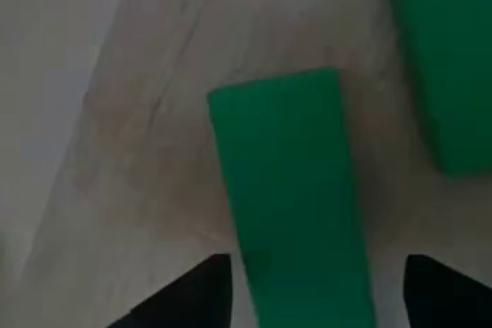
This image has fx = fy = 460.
[request] Are the gripper fingertips closer than 1 inch to the green block at (275, 116)?
[reply] no
